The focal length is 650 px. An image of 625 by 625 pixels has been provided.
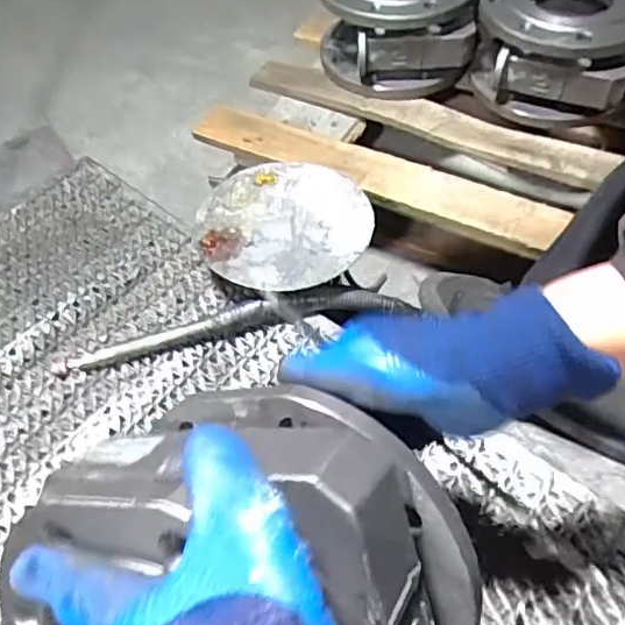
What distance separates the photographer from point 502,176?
0.947 m

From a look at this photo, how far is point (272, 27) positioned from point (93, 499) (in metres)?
1.003

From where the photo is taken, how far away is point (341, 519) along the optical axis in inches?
9.91

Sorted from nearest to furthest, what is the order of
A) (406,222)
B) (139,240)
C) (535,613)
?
(535,613), (139,240), (406,222)

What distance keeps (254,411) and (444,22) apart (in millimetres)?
655

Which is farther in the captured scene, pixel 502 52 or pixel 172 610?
pixel 502 52

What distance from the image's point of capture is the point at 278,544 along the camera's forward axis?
8.49 inches

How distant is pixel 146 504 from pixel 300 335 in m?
0.346

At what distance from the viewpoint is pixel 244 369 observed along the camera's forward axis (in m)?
0.574

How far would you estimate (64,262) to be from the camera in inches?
25.80

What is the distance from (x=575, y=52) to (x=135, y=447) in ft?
2.257

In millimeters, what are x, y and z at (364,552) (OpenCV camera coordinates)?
(21, 94, 254)

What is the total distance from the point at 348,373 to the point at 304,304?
26.9 centimetres

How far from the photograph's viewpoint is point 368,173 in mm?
801

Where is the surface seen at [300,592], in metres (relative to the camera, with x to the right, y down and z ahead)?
(-0.004, 0.088, 0.203)

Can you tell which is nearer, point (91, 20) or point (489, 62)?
point (489, 62)

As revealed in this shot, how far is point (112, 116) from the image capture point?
1.110 meters

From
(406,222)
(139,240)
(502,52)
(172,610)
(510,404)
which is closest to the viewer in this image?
(172,610)

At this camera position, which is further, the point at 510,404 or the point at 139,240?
the point at 139,240

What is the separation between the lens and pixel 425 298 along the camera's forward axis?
0.833 m

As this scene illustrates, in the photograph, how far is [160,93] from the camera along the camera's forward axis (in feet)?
3.778

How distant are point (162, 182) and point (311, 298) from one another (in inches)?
20.72

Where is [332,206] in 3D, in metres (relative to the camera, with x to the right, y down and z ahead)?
(0.019, -0.101, 0.617)
